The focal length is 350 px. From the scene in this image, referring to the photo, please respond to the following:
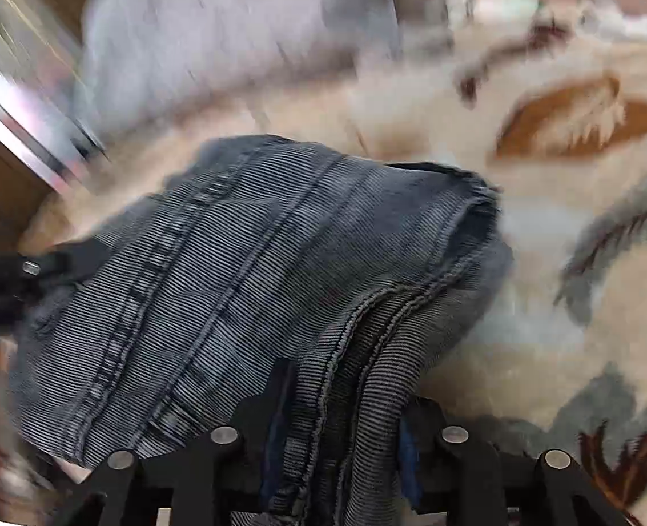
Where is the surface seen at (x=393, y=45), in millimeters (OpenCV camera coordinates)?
(68, -218, 297)

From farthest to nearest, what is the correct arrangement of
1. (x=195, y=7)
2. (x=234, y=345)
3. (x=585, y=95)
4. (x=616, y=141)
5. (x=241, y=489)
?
(x=195, y=7)
(x=585, y=95)
(x=616, y=141)
(x=234, y=345)
(x=241, y=489)

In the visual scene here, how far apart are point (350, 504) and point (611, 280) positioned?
166 mm

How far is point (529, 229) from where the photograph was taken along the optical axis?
174 millimetres

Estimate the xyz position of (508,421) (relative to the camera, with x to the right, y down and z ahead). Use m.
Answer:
(0.084, 0.072, 0.132)

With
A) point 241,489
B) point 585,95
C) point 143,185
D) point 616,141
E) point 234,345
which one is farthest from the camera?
point 143,185

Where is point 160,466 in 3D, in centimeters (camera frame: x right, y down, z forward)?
(-3.9, 4.8, 6.6)

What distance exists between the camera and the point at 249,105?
370 mm

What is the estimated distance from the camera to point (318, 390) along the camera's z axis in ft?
0.345

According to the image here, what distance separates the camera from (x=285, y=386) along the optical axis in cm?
9.8

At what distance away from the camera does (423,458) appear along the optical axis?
70mm

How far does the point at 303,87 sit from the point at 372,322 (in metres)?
0.317

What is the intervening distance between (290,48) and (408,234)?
0.938ft

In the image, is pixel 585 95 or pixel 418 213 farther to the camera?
pixel 585 95

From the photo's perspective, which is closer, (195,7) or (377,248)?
(377,248)

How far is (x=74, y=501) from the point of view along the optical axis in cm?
4.6

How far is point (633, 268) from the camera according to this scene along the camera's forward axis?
0.134m

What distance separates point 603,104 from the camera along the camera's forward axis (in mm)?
188

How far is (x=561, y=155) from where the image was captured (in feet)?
0.612

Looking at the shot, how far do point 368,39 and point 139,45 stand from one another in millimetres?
339

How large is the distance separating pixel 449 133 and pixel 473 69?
93 mm

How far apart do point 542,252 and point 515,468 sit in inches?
5.34

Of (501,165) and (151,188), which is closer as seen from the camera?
(501,165)
